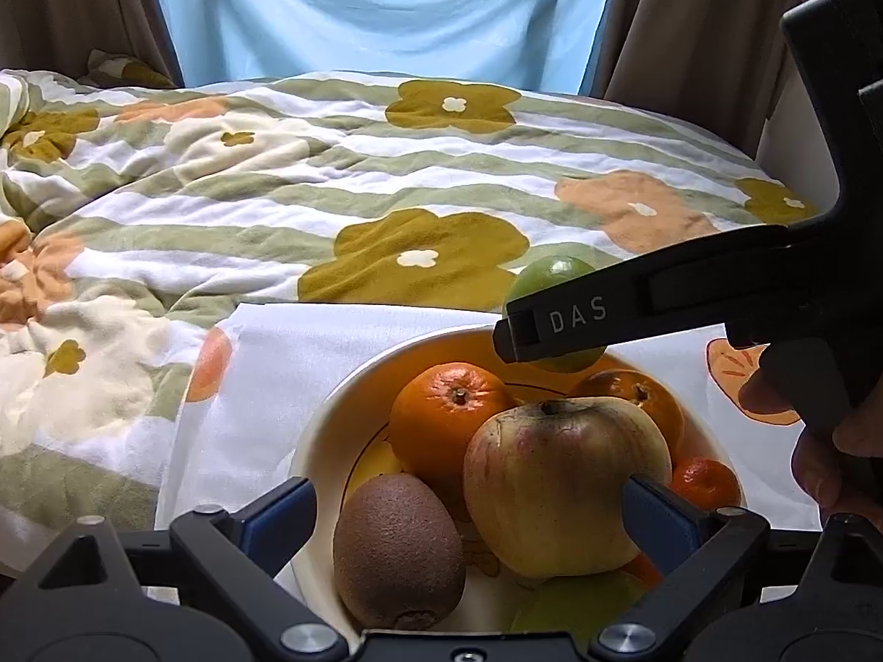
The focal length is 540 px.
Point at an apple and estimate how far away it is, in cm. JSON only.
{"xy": [548, 467], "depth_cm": 15.8}
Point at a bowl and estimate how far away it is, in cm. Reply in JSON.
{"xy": [342, 448], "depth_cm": 23.3}
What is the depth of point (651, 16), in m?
1.127
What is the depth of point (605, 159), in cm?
95.2
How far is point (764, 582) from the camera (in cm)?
8.7
